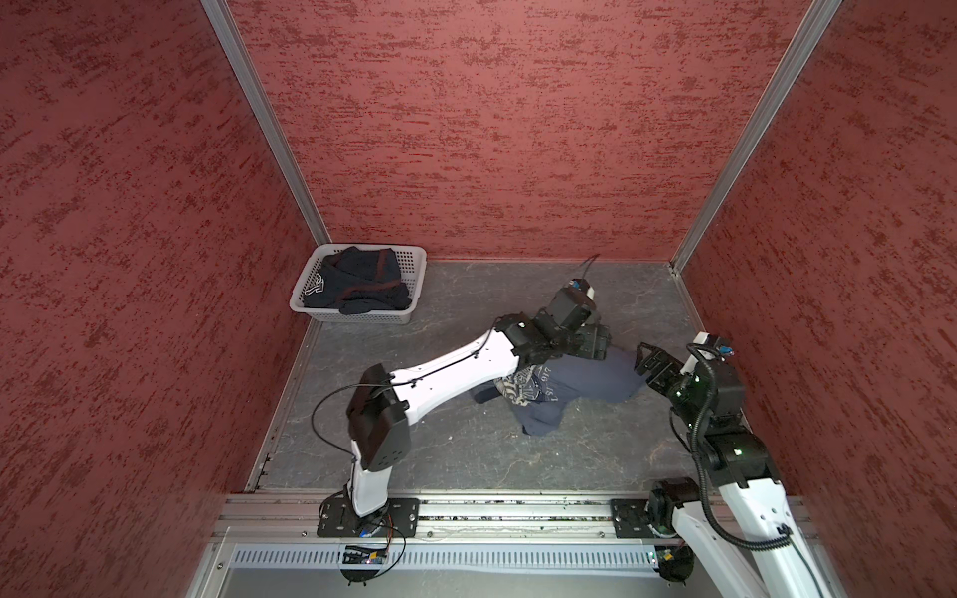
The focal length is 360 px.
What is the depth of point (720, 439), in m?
0.52
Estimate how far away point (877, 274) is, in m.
0.63
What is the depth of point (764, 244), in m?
0.90
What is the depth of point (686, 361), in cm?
101.3
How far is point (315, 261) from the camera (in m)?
1.11
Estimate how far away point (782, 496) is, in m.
0.48
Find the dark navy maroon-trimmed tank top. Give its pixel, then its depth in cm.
(353, 281), 107.5 cm
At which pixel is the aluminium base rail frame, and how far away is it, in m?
(567, 520), 0.768 m
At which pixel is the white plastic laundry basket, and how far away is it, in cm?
(353, 282), 107.0 cm
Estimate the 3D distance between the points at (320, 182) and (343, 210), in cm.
10.6
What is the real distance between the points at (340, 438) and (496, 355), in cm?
55.8
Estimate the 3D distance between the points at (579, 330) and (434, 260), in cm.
70.6
